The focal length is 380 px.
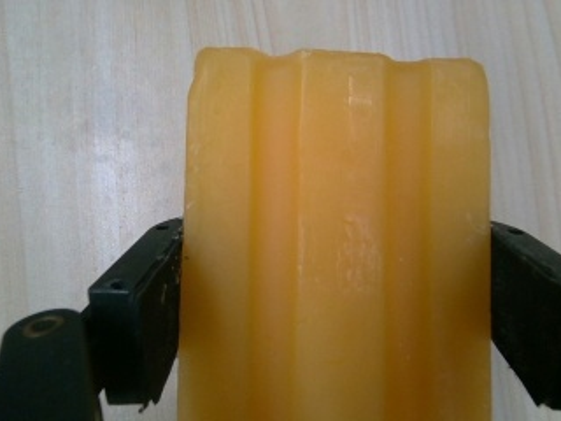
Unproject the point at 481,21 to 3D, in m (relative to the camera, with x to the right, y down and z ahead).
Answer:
(0.100, -0.094, 0.185)

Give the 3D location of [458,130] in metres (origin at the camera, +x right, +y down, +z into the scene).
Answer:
(0.040, -0.018, 0.083)

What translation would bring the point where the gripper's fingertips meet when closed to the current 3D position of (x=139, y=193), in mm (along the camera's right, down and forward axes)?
(-77, -14, 63)

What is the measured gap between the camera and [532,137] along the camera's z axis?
0.597 ft

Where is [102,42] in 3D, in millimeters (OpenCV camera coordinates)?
(-82, -78, 178)

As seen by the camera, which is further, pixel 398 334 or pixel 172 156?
pixel 172 156

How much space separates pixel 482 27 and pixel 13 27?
223mm

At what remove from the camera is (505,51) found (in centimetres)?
18.4

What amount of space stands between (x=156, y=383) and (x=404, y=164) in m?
0.068

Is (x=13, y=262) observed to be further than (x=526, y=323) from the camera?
Yes

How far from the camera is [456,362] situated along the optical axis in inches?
3.16

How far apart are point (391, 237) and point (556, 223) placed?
0.148m

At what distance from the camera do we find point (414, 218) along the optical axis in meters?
0.082

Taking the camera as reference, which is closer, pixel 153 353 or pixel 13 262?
pixel 153 353

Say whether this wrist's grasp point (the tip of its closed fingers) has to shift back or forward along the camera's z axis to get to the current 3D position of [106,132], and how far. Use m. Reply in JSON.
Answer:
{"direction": "forward", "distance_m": 0.064}

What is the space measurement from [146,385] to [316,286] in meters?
0.037

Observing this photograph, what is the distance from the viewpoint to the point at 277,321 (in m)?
0.080

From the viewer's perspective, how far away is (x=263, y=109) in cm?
8.5

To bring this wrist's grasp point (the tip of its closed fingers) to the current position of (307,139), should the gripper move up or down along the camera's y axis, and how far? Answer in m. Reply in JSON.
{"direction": "up", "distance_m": 0.022}

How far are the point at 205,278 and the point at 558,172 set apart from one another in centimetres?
18.5

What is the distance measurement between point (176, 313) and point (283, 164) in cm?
4.0

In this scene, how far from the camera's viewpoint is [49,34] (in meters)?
0.178

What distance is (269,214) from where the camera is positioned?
8.2cm

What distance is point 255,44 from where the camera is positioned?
0.180 meters

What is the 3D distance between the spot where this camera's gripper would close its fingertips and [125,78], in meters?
0.126
